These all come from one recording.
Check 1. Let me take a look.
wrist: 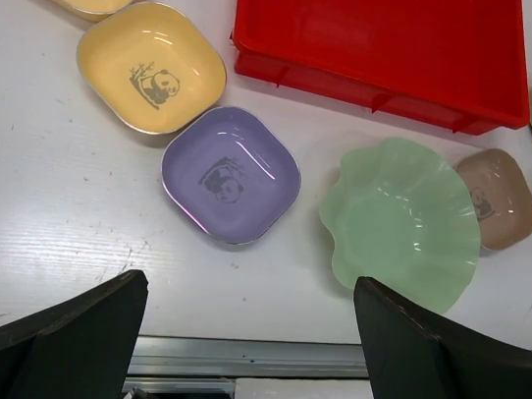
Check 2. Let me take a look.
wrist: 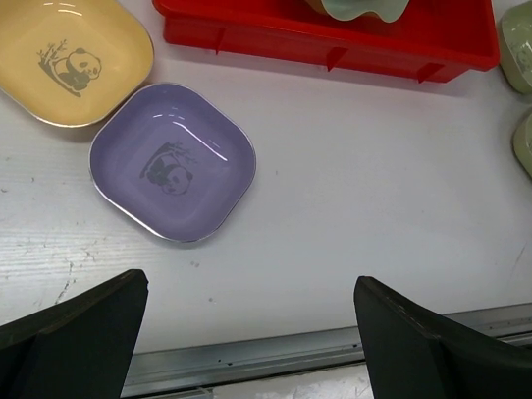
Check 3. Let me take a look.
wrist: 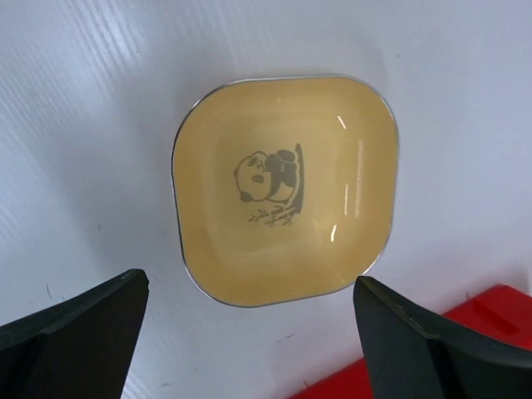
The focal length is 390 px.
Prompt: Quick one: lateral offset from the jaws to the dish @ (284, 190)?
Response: 1.9 cm to the right

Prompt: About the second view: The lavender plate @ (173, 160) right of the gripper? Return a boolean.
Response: False

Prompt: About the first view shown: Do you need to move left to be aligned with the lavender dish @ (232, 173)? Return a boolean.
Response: True

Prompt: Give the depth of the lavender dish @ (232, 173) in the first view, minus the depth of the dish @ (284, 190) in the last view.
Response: 19.6 cm

